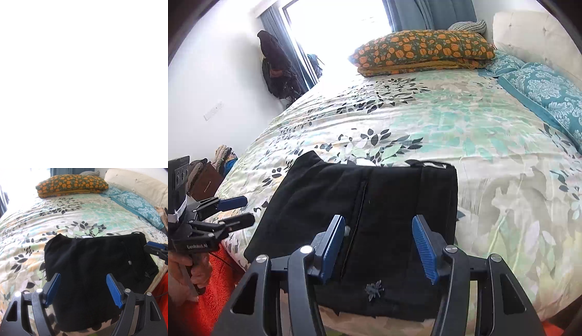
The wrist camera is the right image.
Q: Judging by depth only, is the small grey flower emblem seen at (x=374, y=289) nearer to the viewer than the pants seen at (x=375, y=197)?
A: yes
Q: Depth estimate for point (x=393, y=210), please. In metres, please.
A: 0.173 m
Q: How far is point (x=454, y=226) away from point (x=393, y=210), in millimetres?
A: 70 mm
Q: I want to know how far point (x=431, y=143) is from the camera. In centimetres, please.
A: 33.2 cm
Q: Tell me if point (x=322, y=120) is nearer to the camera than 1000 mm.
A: yes
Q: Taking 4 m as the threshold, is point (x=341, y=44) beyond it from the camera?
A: no
